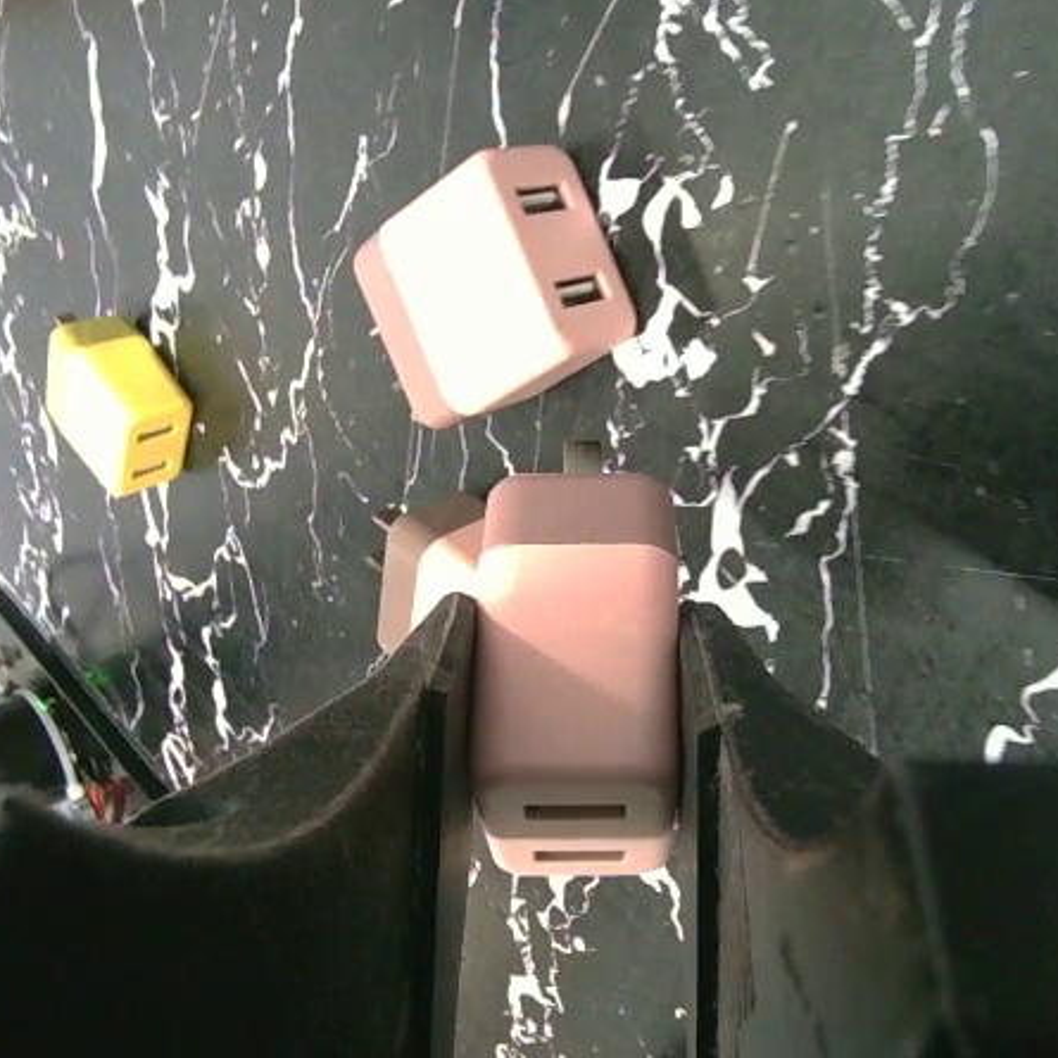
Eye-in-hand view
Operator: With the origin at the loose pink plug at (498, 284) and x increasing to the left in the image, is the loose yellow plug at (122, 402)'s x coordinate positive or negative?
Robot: positive
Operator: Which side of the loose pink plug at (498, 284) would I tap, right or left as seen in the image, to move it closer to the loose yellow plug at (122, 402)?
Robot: right
